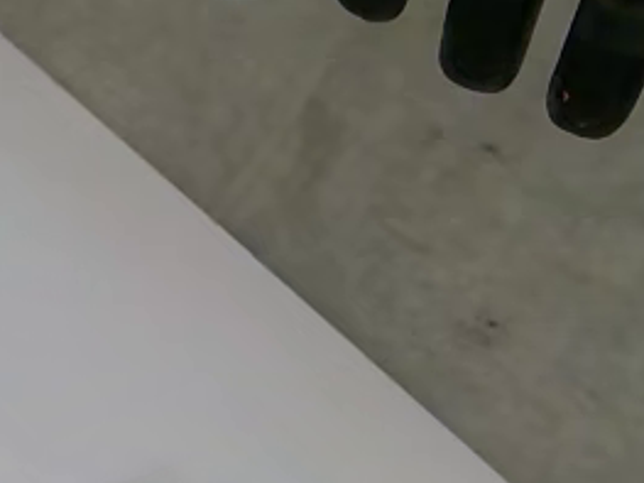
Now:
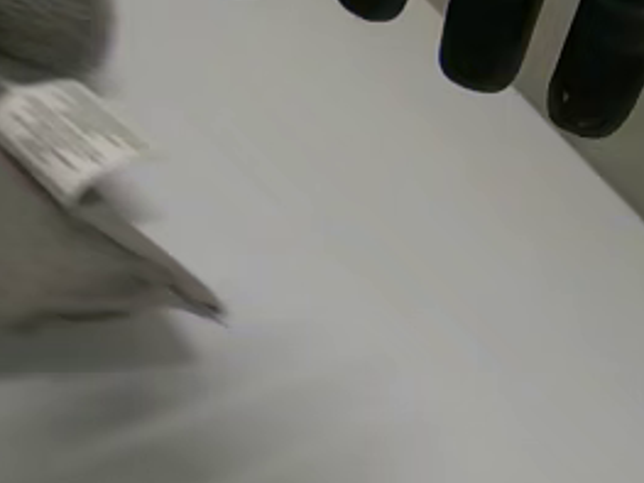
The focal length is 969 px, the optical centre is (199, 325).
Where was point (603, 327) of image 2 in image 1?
[290, 428]
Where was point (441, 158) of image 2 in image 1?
[130, 288]
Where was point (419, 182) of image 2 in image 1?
[109, 315]
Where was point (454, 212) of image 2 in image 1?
[143, 339]
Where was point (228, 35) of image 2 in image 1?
out of view
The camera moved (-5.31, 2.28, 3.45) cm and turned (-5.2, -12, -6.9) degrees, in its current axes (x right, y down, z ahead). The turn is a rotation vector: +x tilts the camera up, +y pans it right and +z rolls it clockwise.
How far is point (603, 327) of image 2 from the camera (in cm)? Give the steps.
Same point in image 1: (290, 428)
Lens distortion: small
Corrected for the turn = (290, 428) rotated by (5.2, 12, 6.9) degrees = (492, 365)
Disparity in x = 492 − 603 = -111 px
Pixels from centre = 492 − 199 = 293 px
Depth = (focal length × move right − pixels from centre × move ahead) / disparity = (969 × (-5.31) − 293 × 3.45) / (-111) = (-5145.39 − 1010.85) / (-111) = -6156.24 / (-111) = 55.5 cm
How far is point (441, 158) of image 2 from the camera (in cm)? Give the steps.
Same point in image 1: (130, 288)
Lens distortion: small
Corrected for the turn = (130, 288) rotated by (5.2, 12, 6.9) degrees = (344, 203)
Disparity in x = 344 − 441 = -97 px
Pixels from centre = 344 − 199 = 145 px
Depth = (focal length × move right − pixels from centre × move ahead) / disparity = (969 × (-5.31) − 145 × 3.45) / (-97) = (-5145.39 − 500.25) / (-97) = -5645.64 / (-97) = 58.2 cm
